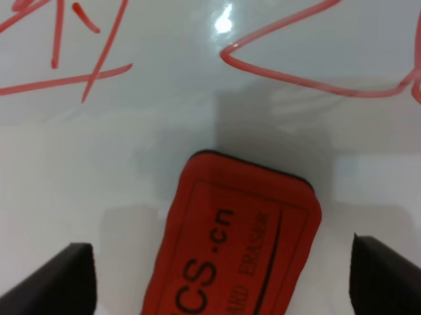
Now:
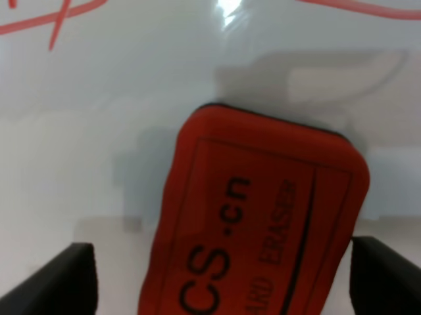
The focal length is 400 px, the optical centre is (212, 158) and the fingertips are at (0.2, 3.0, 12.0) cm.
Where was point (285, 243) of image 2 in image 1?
[258, 259]
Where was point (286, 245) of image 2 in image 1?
[259, 261]
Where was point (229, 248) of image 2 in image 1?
[215, 262]
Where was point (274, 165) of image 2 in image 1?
[250, 199]
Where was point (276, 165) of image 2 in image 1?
[252, 199]
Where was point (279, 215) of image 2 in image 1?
[254, 238]
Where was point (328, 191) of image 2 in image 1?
[290, 222]
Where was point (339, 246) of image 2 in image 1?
[298, 263]
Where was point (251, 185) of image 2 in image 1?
[234, 215]
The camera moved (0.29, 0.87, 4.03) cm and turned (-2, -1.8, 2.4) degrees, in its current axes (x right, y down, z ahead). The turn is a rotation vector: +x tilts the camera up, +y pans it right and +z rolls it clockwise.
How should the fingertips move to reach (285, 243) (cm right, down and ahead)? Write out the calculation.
Match in image 1: (258, 259)
Lens distortion: small, but there's too little parallax to triangulate reliably
Depth ≈ 12.6 cm
Right of the camera = (x − centre x) × depth ÷ focal length = (285 − 212) × 12.6 ÷ 400 = 2.3 cm
Down from the camera = (y − centre y) × depth ÷ focal length = (243 − 158) × 12.6 ÷ 400 = 2.7 cm
Offset = (right, down, depth) − fingertips = (2.3, 2.7, 12.6) − (0.2, 3.0, 12.0) = (2.1, -0.3, 0.6) cm
Between the fingers? maybe
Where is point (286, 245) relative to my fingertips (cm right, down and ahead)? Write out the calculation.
Match in image 1: (259, 261)
Lens distortion: small, but there's too little parallax to triangulate reliably
Depth ≈ 12.7 cm
Right of the camera = (x − centre x) × depth ÷ focal length = (286 − 212) × 12.7 ÷ 400 = 2.3 cm
Down from the camera = (y − centre y) × depth ÷ focal length = (245 − 158) × 12.7 ÷ 400 = 2.8 cm
Offset = (right, down, depth) − fingertips = (2.3, 2.8, 12.7) − (0.2, 3.0, 12.0) = (2.1, -0.2, 0.7) cm
Between the fingers? maybe
